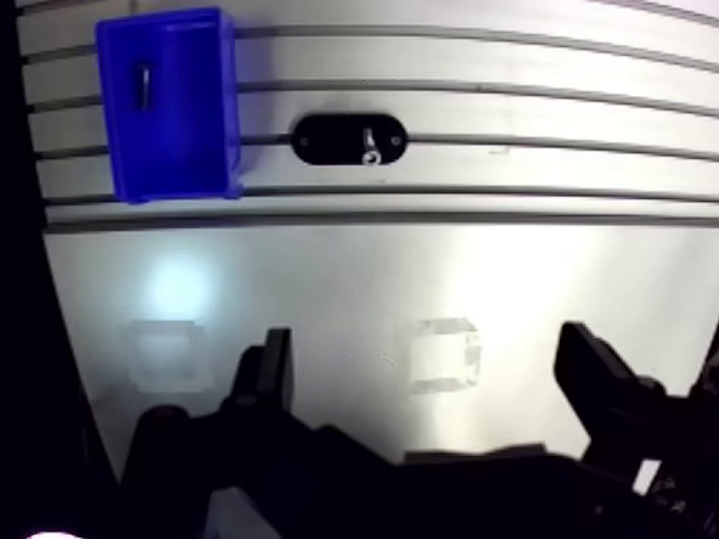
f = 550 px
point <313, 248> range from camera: 53 cm
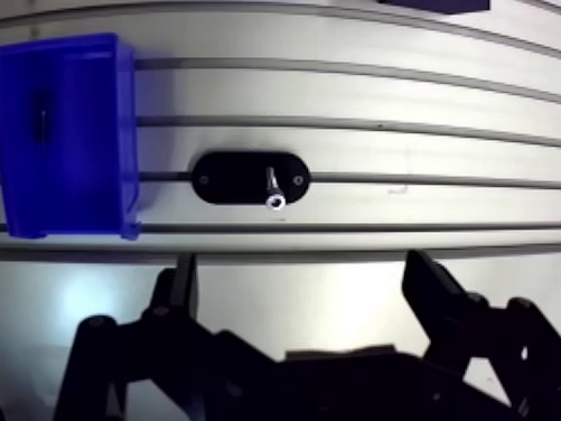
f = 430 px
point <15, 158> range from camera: 29 cm
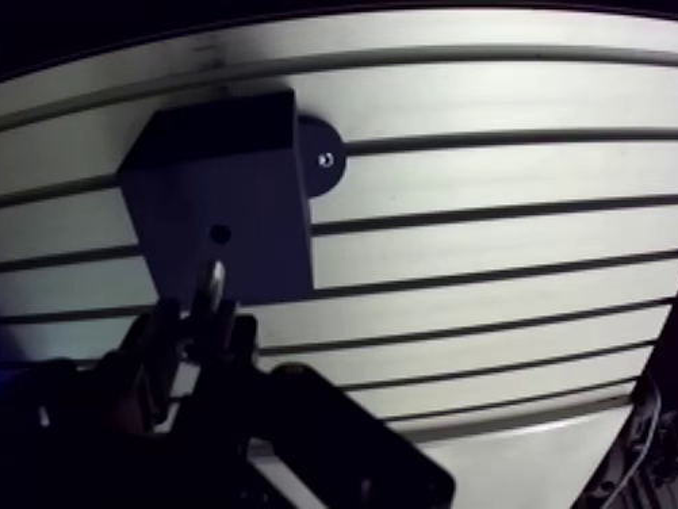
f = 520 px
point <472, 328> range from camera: 37 cm
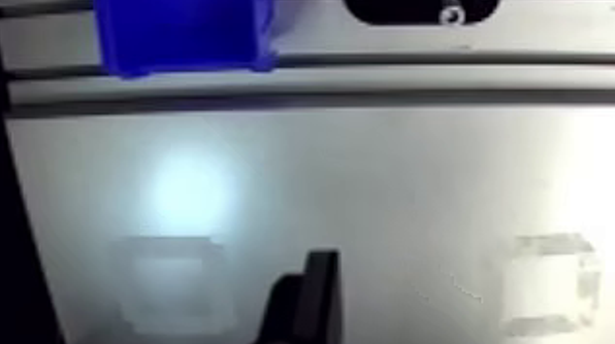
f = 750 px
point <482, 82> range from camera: 51 cm
